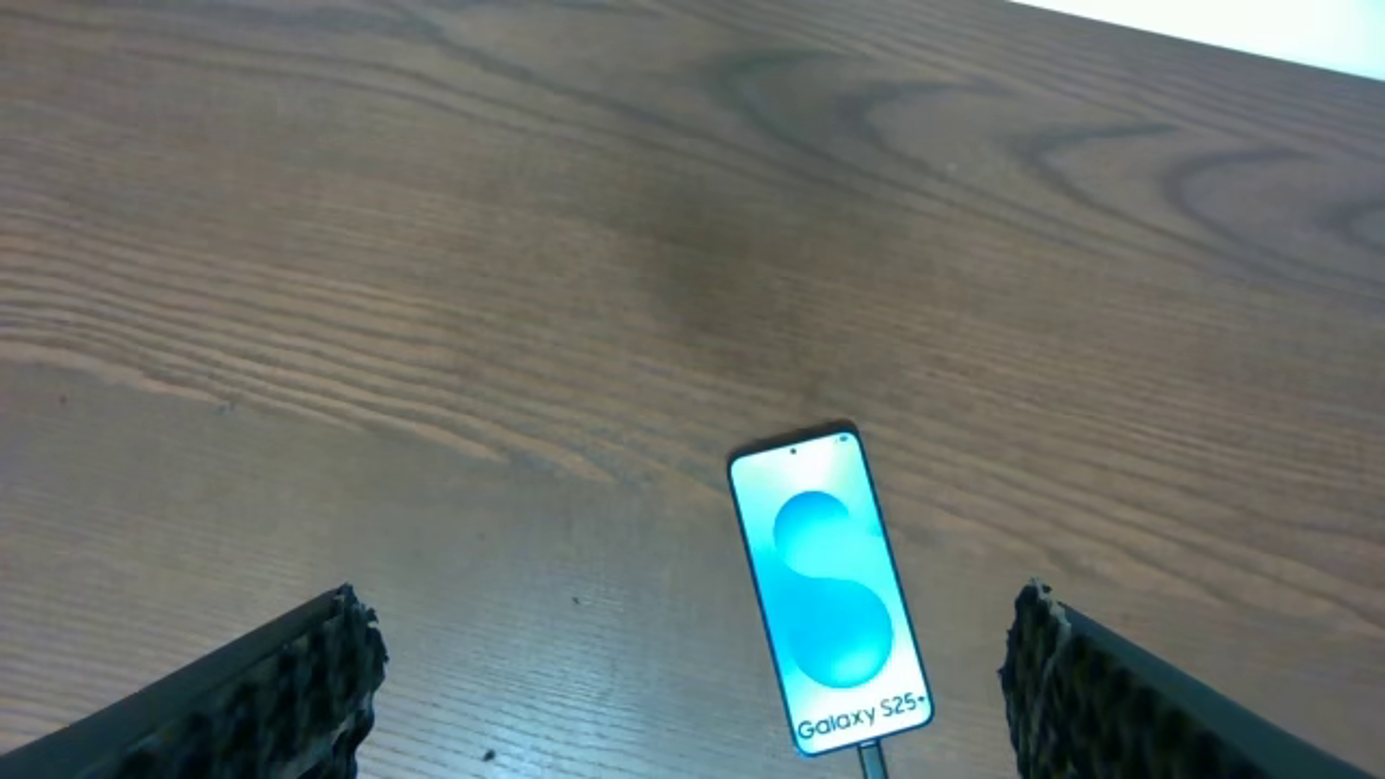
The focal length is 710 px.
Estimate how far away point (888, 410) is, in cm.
39.6
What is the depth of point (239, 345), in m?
0.38
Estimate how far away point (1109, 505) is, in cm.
39.2
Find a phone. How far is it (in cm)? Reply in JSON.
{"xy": [838, 628], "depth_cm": 36.4}
